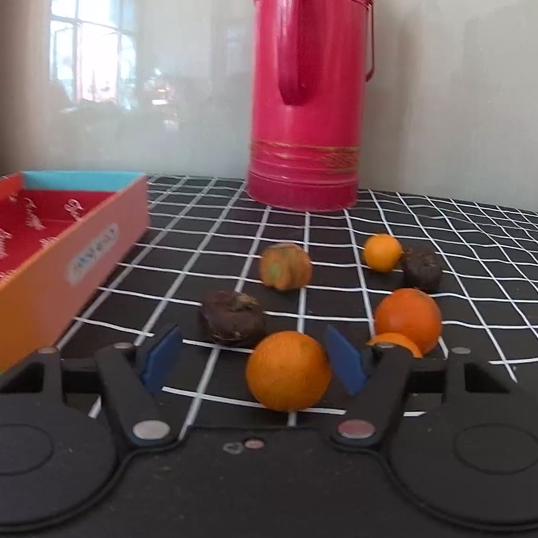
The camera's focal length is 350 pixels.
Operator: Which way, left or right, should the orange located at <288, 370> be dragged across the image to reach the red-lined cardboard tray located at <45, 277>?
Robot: Left.
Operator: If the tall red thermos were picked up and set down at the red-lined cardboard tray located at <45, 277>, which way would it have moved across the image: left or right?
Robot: Left.
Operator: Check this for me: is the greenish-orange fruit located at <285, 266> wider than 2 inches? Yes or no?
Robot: No.
